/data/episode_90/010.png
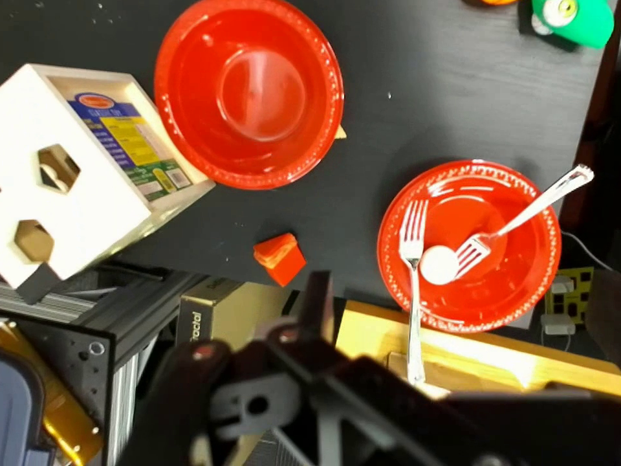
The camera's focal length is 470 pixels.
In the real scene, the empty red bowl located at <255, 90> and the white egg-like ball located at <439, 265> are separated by 0.260 metres, point to point.
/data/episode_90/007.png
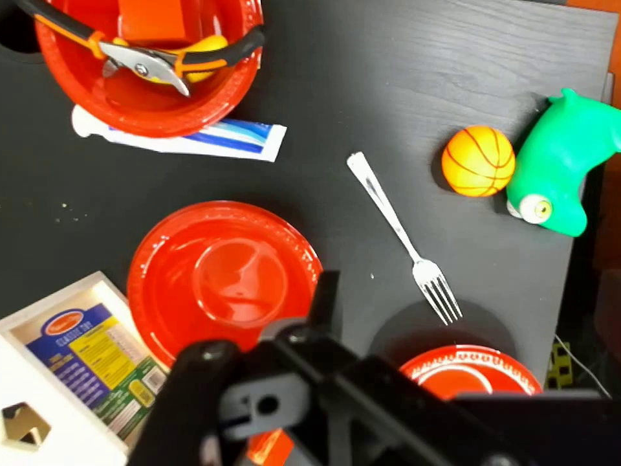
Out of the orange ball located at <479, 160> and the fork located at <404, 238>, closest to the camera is the orange ball.
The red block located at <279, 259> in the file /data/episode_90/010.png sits 0.487 metres from the camera.
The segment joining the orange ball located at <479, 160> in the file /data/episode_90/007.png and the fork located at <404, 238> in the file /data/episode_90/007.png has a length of 0.113 metres.
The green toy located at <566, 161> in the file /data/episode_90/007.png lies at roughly 0.405 metres from the camera.
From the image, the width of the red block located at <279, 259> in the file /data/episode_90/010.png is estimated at 0.047 metres.
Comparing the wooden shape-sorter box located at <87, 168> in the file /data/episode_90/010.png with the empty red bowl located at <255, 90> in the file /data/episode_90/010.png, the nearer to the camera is the wooden shape-sorter box.
